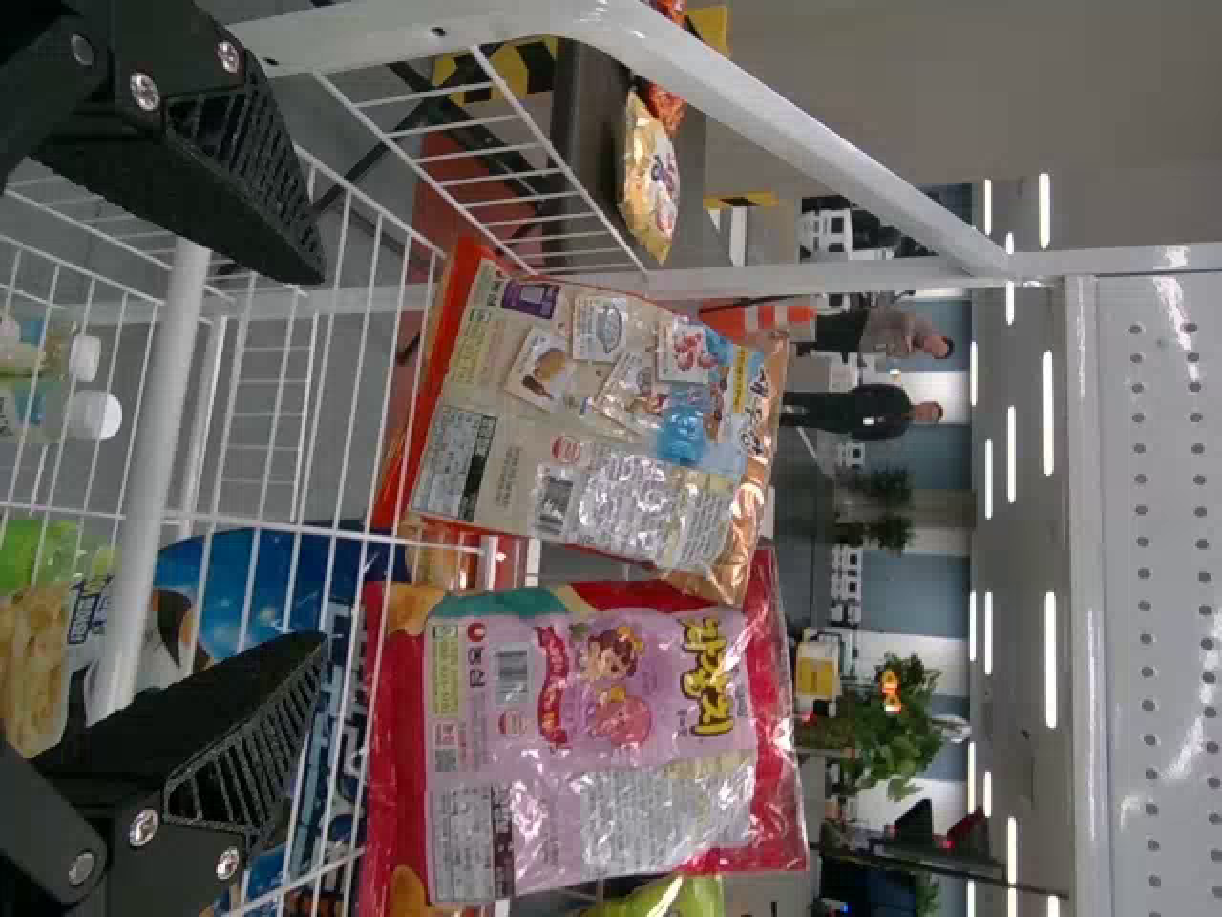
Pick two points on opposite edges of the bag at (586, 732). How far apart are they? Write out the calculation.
Actual span ≈ 22.7 cm
Edge pixels: (373, 750), (790, 715)
Span in pixels = √((790 - 373)² + (750 - 715)²) = 418 px
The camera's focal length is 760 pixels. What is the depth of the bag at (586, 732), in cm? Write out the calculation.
Depth = focal length · actual span / span in pixels = 760 · 22.7 / 418 = 41.3 cm
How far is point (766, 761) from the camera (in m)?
0.415
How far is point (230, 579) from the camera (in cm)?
45.7
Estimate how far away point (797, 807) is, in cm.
42.4
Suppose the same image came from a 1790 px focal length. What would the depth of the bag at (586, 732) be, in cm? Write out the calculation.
Depth = focal length · actual span / span in pixels = 1790 · 22.7 / 418 = 97.2 cm
